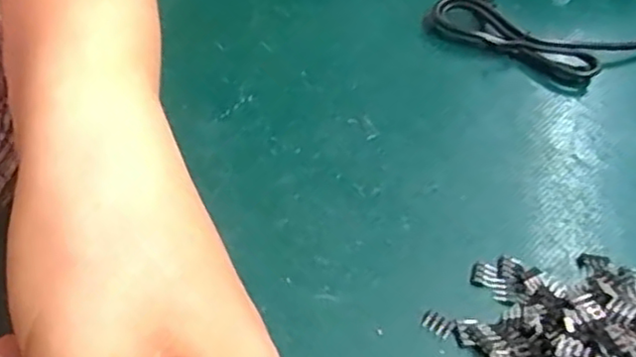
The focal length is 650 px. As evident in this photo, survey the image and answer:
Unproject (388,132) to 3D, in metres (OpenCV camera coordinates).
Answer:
(0.029, -0.021, 0.299)

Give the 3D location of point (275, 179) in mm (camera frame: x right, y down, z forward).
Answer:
(-19, 1, 274)

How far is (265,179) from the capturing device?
274 millimetres

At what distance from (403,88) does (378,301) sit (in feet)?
0.371

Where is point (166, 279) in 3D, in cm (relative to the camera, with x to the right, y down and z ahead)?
(-3.7, 2.5, 15.5)

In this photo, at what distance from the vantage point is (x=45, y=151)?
6.07 inches

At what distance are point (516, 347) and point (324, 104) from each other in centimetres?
12.8

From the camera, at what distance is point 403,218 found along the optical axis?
0.892 ft

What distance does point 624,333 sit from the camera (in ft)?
0.773

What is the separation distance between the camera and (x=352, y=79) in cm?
31.4

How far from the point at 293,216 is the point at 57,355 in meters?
0.137

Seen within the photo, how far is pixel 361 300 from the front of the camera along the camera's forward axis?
0.808 ft

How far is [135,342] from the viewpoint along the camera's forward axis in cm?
14.7

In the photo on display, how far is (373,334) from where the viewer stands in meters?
0.239

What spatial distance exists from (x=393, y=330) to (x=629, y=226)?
10.7 cm

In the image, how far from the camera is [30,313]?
0.143m

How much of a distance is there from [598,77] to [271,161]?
158mm

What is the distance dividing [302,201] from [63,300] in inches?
5.45
